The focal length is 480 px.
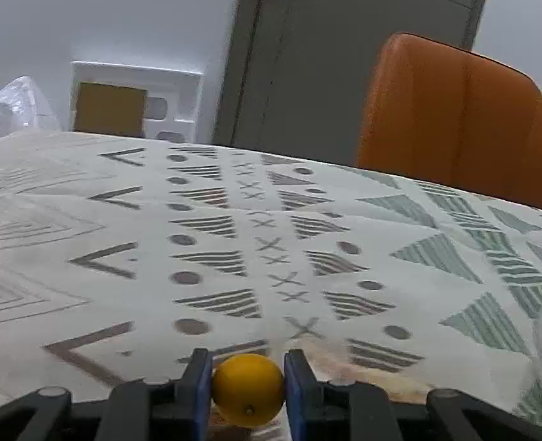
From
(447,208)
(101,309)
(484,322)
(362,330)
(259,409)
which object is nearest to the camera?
(259,409)

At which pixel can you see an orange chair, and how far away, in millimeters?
(461, 120), 794 millimeters

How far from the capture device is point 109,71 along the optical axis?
1517mm

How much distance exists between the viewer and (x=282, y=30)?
5.102 feet

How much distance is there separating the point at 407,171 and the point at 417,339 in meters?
0.481

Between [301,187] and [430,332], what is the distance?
0.197 metres

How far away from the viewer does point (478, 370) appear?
263 mm

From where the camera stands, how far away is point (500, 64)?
826 mm

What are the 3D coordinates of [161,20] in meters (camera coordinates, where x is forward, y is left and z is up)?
(1.490, 0.362, 0.680)

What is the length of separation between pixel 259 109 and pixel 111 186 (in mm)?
1365

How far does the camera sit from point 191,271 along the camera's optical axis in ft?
0.960

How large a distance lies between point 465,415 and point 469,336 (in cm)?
23.0

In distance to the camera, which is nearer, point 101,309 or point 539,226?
point 101,309

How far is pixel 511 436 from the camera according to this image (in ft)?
0.248

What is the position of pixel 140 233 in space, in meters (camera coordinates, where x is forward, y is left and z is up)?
(0.318, 0.089, -0.009)

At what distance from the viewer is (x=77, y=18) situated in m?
1.436

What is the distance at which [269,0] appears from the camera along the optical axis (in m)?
1.500

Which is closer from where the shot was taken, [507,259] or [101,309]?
[101,309]
